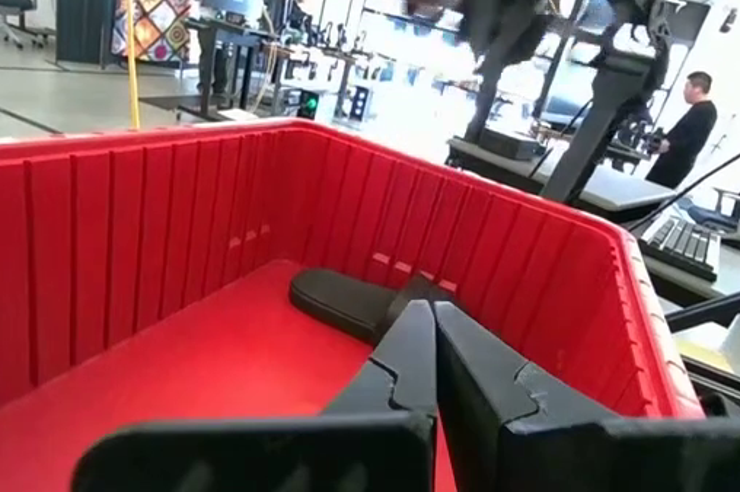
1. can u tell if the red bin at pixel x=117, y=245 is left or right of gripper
To reach the red bin at pixel x=117, y=245, the hand has to go left.
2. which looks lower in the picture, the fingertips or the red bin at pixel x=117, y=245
In the picture, the fingertips appear lower than the red bin at pixel x=117, y=245.
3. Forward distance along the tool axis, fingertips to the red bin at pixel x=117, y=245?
Along where the gripper points, the separation between its tips and the red bin at pixel x=117, y=245 is 25.0 cm.
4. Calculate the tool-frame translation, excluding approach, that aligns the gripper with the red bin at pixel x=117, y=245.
To center the red bin at pixel x=117, y=245 on the tool axis, the gripper moves 22.7 cm left and 8.0 cm down.
